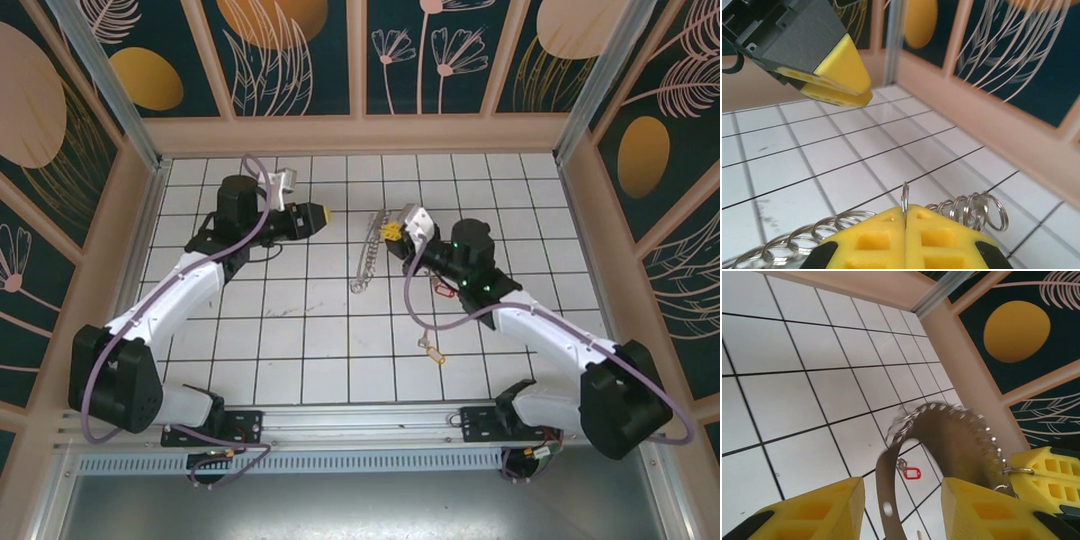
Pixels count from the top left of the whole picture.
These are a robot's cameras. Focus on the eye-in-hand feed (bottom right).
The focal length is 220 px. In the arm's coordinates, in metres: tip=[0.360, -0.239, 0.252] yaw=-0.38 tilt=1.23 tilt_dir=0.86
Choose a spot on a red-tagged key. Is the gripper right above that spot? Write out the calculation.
Red-tagged key: pixel (912, 473)
Going straight down, the gripper lands at: (750, 537)
Error right in the image ≈ 0.246 m
Error up in the image ≈ 0.131 m
Image right, in the arm's axes = (cos(yaw), sin(yaw)) = (cos(-0.38), sin(-0.38)) = (0.929, -0.371)
Image up, in the arm's axes = (-sin(yaw), cos(yaw)) = (0.371, 0.929)
Move = error right × image right + error up × image up = 0.246 × (0.929, -0.371) + 0.131 × (0.371, 0.929) = (0.277, 0.030) m
Target = tip + move = (0.360, -0.239) + (0.277, 0.030) = (0.637, -0.209) m
Length of the move = √(0.277² + 0.030²) = 0.279 m
Lined up (within 0.02 m)? 0.279 ≥ 0.02, so no
